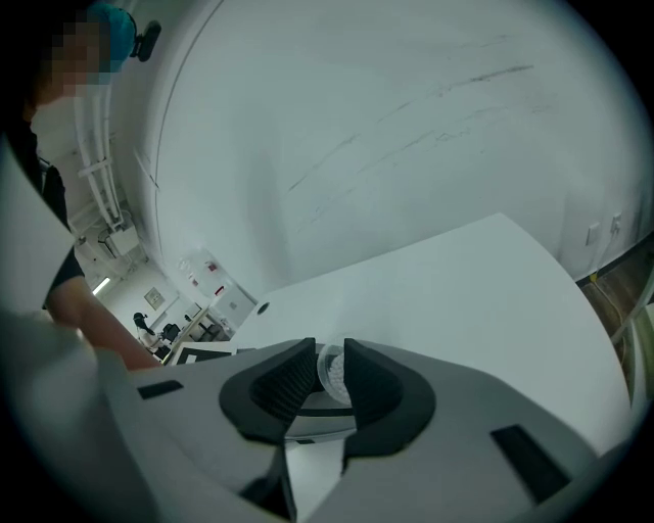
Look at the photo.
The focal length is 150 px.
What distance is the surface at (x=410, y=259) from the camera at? Estimated at 0.316 metres.
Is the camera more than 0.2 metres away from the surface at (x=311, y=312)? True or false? True.
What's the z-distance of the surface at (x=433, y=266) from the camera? About 0.262 metres from the camera.
